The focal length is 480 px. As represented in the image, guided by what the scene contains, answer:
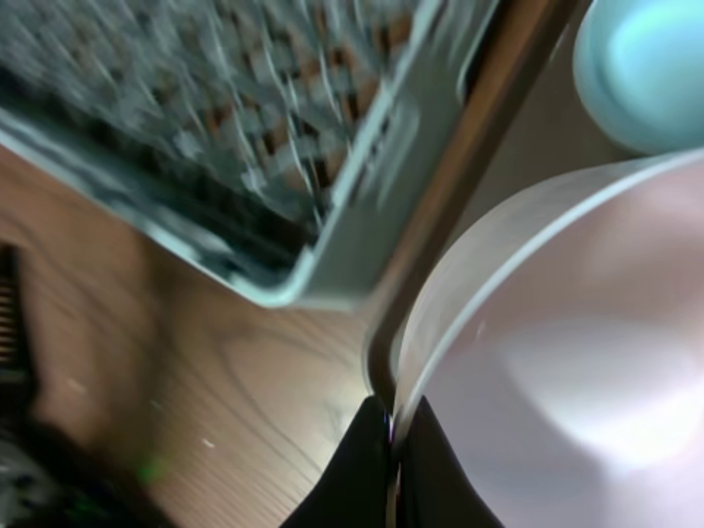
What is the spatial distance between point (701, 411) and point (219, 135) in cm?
34.8

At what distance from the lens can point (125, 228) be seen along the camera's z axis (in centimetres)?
43.0

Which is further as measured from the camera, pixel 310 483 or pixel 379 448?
pixel 310 483

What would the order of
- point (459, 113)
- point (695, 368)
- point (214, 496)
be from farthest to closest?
point (214, 496)
point (459, 113)
point (695, 368)

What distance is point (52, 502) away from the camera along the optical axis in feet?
1.33

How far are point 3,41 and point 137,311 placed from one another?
279 millimetres

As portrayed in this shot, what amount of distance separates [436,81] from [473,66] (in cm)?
6.2

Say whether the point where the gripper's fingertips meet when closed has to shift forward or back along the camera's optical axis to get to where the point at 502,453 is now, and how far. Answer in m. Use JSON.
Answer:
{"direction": "forward", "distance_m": 0.040}

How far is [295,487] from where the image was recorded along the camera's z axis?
35.8cm

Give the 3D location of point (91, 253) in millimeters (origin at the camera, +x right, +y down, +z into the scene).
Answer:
(-232, -10, 443)

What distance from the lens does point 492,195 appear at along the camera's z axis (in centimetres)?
31.0

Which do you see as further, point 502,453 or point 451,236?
point 451,236

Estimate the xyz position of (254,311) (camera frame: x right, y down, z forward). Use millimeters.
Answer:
(-75, 37, 378)

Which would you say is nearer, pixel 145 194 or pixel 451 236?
pixel 451 236

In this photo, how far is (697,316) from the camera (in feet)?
0.43

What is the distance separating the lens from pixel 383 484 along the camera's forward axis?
6.1 cm

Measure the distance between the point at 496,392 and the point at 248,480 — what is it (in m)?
0.29

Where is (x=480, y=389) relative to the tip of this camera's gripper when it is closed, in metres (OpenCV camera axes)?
(0.030, 0.002, 0.040)

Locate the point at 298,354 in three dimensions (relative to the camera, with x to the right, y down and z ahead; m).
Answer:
(-0.039, 0.068, 0.362)

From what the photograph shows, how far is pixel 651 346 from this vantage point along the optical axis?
0.444 ft

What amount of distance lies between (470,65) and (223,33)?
199 millimetres

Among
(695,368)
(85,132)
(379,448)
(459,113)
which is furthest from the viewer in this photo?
(85,132)

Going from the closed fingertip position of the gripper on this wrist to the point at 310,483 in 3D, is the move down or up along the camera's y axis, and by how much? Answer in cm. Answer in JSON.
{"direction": "down", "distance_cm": 12.7}

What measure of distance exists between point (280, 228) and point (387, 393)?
14.4 cm

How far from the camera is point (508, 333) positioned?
136 mm

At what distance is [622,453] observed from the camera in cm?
13.9

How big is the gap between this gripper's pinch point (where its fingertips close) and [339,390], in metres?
0.26
